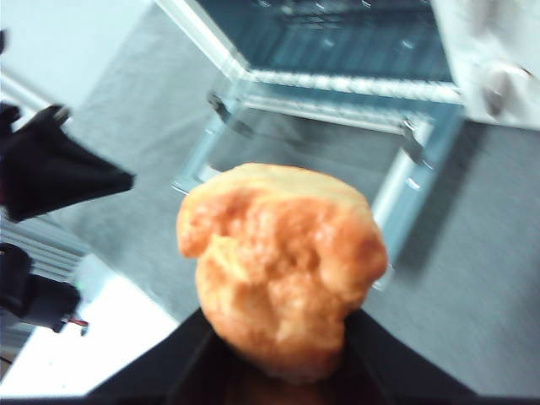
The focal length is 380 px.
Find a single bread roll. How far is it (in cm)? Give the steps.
Location: (282, 267)
Edge pixels: (179, 210), (359, 306)
Size in the image = √((359 − 179)² + (306 − 210)²) = 204 px
Physical size ≈ 4.6 cm
Depth = focal length × physical size / size in the image = 380 × 4.6 / 204 = 8.6 cm
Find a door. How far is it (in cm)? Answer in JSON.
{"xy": [413, 181], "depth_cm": 31.6}
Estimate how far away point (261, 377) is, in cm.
8.5
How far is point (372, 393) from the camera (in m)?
0.07
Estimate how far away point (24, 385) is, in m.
0.52
